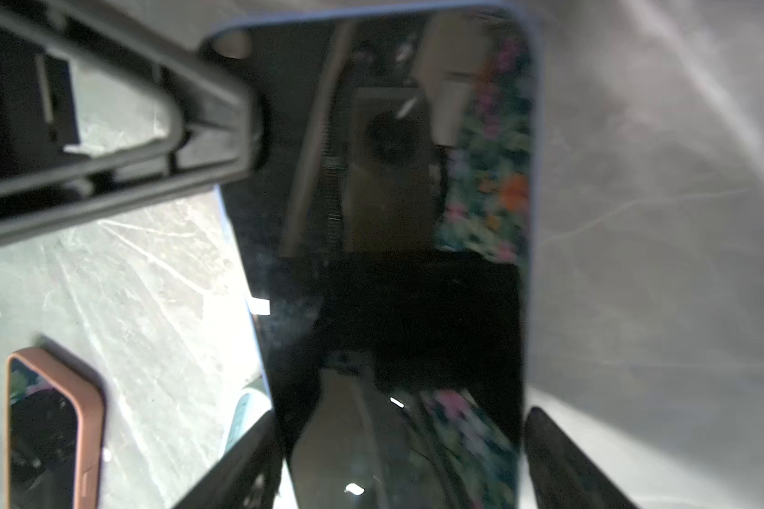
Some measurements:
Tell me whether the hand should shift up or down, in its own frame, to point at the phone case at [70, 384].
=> down
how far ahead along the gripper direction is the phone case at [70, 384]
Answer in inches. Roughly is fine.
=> 3 inches
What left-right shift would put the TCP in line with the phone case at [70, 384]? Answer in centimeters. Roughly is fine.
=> 19 centimeters left
